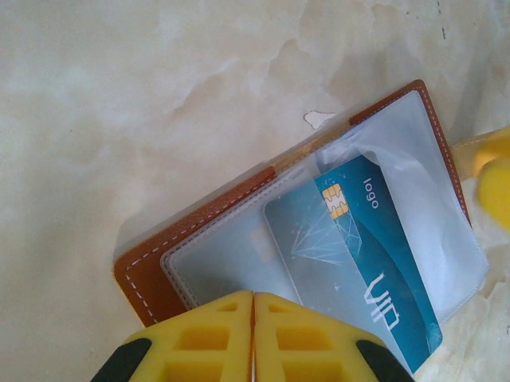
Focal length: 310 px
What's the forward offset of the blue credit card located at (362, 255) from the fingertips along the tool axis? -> 2.2 centimeters
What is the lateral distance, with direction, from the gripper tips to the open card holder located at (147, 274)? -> Left 2.9 centimeters
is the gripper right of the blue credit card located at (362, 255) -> No
